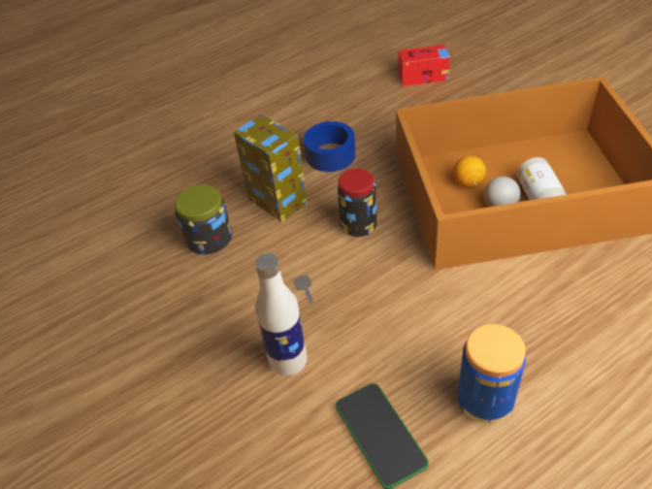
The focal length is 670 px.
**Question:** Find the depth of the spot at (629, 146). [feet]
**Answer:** 3.9 ft

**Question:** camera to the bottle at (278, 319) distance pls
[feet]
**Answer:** 3.0 ft

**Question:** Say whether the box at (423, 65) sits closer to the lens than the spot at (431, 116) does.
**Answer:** Nope

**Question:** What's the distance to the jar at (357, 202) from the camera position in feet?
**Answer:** 3.7 ft

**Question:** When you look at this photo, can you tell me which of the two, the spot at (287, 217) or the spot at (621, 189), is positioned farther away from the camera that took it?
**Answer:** The spot at (287, 217)

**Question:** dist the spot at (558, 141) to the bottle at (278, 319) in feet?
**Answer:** 2.4 ft

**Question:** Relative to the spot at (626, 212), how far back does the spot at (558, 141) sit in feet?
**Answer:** 0.7 ft

